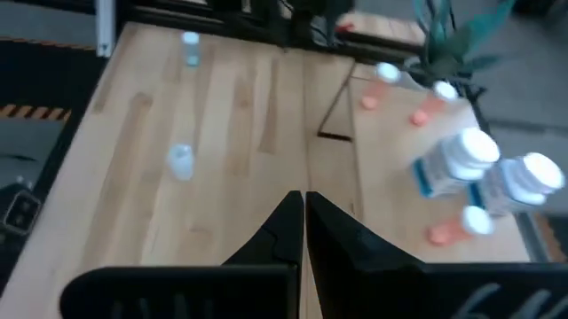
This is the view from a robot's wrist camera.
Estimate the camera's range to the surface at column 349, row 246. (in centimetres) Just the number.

6.6

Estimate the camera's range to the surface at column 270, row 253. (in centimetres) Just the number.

6.3

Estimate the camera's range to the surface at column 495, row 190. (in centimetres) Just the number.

30.9

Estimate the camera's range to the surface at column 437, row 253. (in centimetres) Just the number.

30.1

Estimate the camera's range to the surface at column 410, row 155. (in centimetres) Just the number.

36.1

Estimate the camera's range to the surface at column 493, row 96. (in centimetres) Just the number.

204.8

